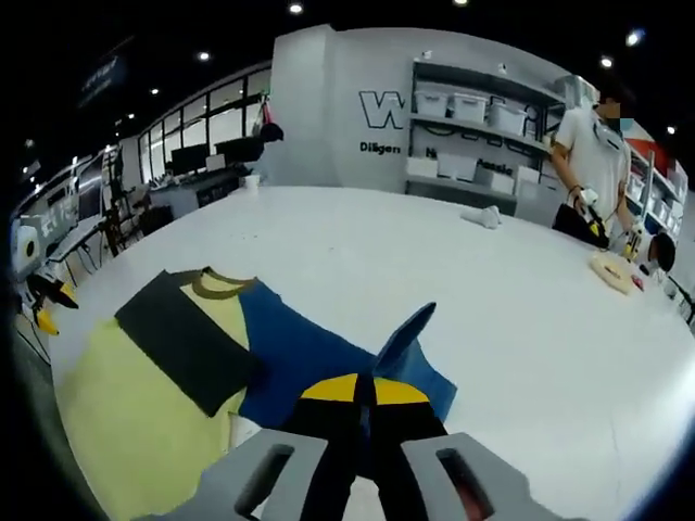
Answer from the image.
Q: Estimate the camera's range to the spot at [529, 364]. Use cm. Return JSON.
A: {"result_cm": 21.6}
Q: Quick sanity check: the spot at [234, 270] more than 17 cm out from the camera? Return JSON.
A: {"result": true}
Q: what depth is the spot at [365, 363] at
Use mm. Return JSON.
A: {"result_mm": 232}
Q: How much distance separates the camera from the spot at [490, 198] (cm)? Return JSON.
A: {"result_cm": 199.5}
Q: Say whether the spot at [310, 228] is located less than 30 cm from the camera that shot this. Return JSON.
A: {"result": false}
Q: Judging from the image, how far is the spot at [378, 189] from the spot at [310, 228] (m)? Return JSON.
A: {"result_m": 2.182}
